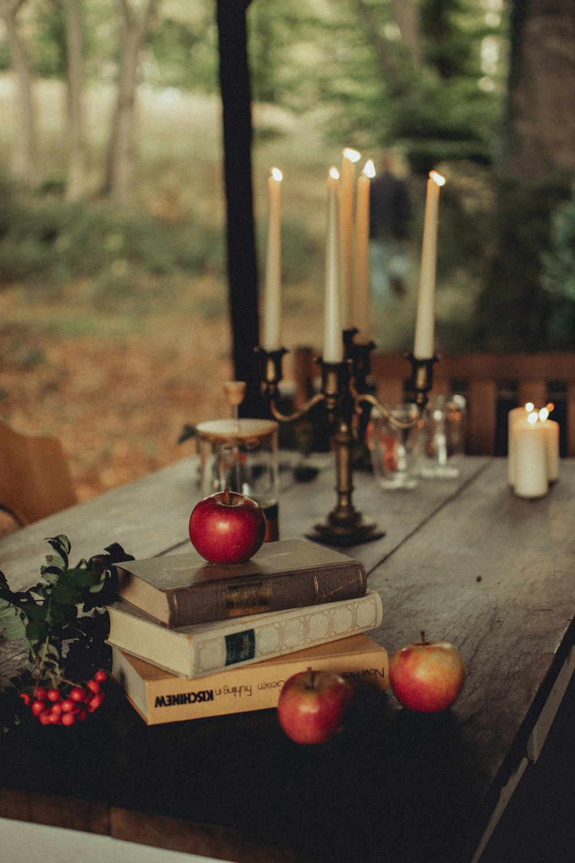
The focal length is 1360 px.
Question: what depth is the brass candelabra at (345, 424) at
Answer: 147.1cm.

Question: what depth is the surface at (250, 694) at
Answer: 108.6cm.

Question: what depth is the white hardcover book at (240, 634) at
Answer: 107.5cm.

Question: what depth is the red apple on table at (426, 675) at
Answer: 105.9cm.

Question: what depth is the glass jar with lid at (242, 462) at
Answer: 153.3cm.

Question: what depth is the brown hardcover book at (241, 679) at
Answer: 108.2cm.

